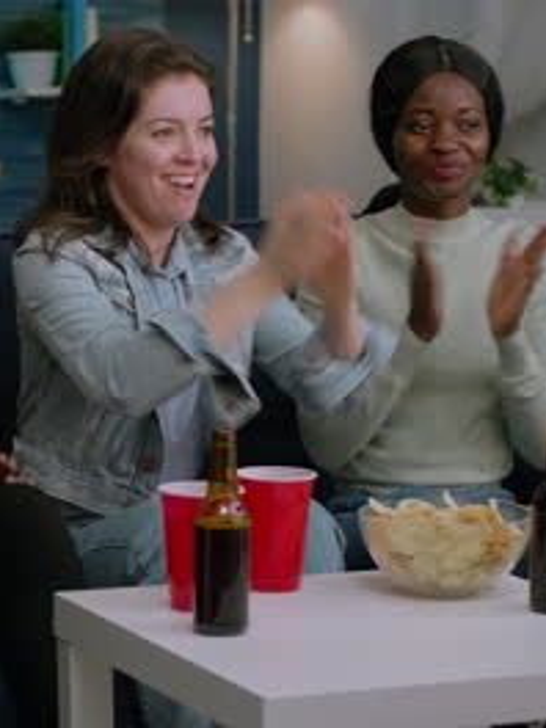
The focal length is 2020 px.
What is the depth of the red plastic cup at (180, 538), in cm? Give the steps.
Endpoints: (183, 480), (183, 611)
Physical span ≈ 13.2 cm
Span in the image = 611 - 480 = 131 px
Depth = focal length · physical span / span in the image = 2020 · 13.2 / 131 = 203.5 cm
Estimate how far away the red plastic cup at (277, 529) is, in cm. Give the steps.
Endpoints: (277, 465), (277, 592)
Physical span ≈ 13.2 cm
Span in the image = 592 - 465 = 127 px
Depth = focal length · physical span / span in the image = 2020 · 13.2 / 127 = 210.0 cm
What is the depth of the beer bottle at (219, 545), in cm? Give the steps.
Endpoints: (224, 428), (220, 636)
Physical span ≈ 19.9 cm
Span in the image = √((224 - 220)² + (636 - 428)²) = 208 px
Depth = focal length · physical span / span in the image = 2020 · 19.9 / 208 = 193.3 cm
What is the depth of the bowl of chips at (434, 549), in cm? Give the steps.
Endpoints: (361, 534), (529, 534)
Physical span ≈ 17.6 cm
Span in the image = 529 - 361 = 168 px
Depth = focal length · physical span / span in the image = 2020 · 17.6 / 168 = 211.6 cm
